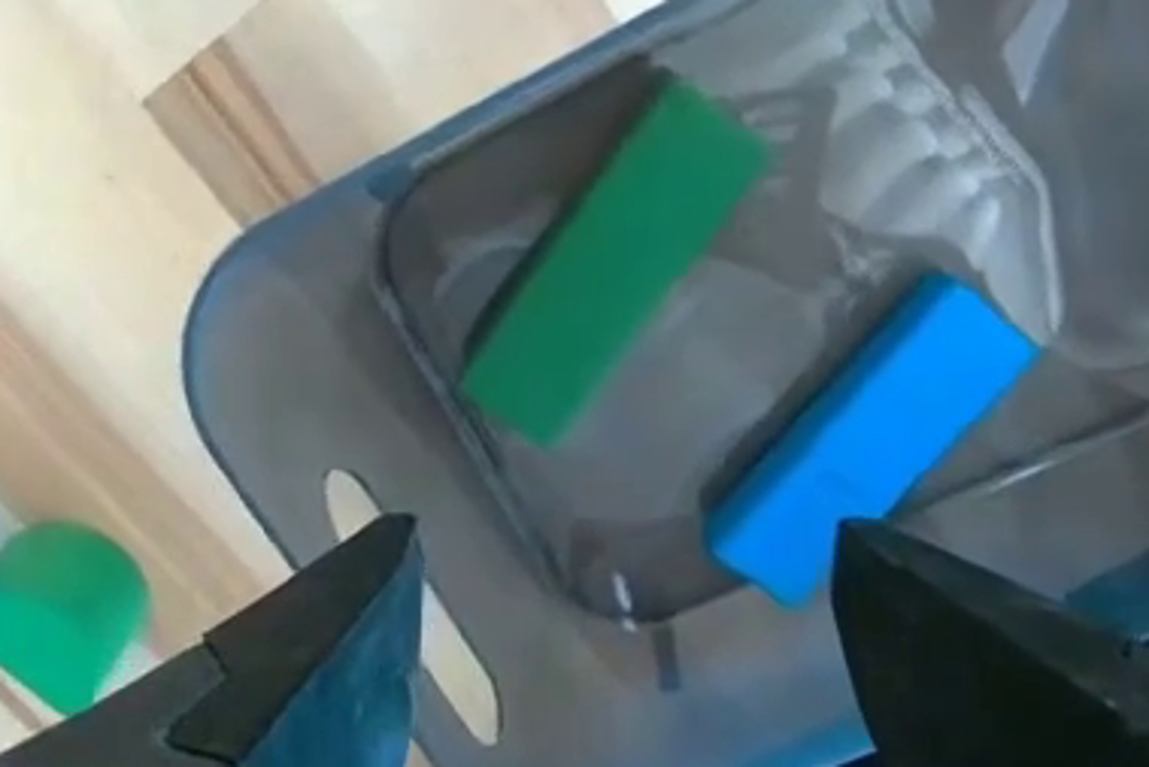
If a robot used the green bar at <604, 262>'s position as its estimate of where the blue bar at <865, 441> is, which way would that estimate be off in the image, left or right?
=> left
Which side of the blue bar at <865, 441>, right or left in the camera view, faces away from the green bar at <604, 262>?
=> right
